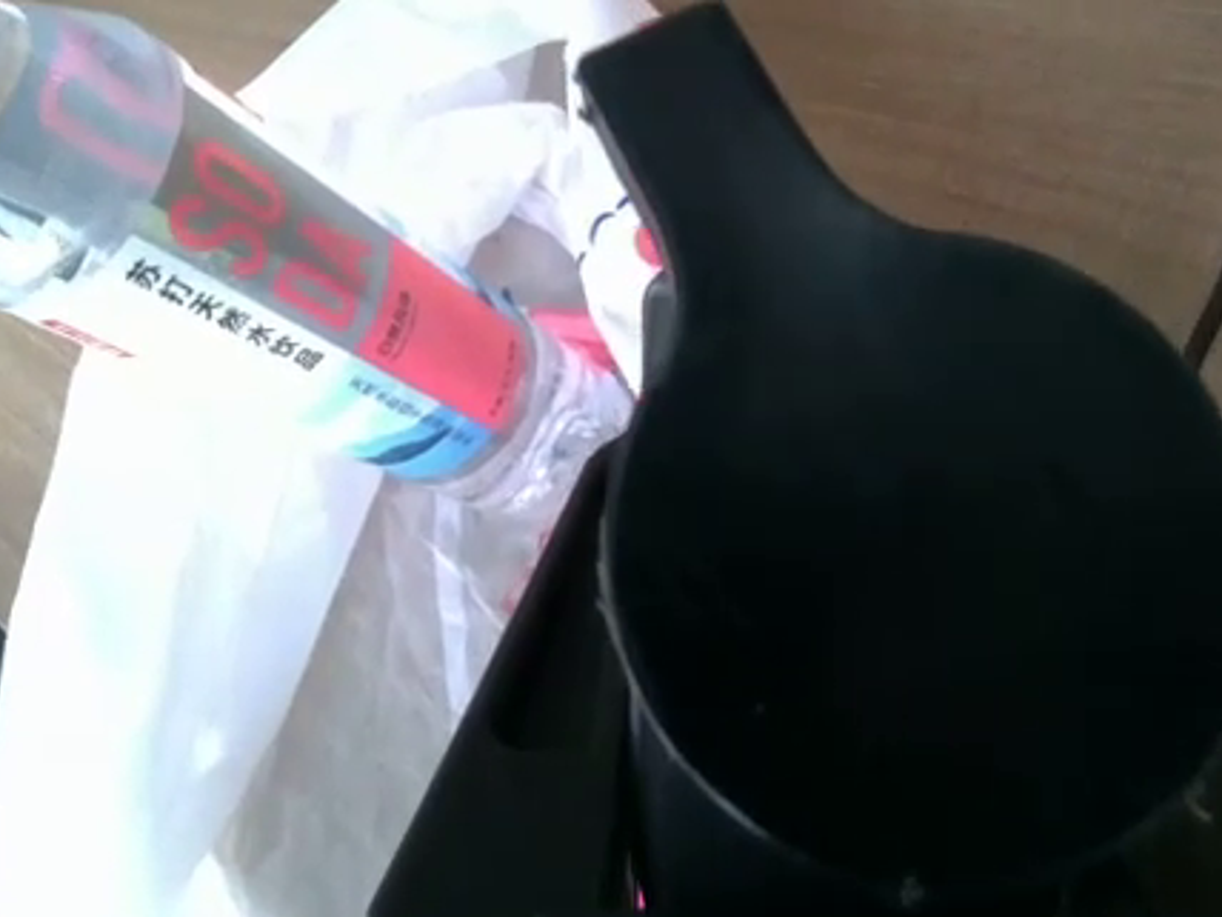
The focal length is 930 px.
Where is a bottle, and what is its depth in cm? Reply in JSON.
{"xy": [101, 195], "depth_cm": 16.4}
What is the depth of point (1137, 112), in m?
0.25
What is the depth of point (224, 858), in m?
0.31
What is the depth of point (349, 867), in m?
0.28
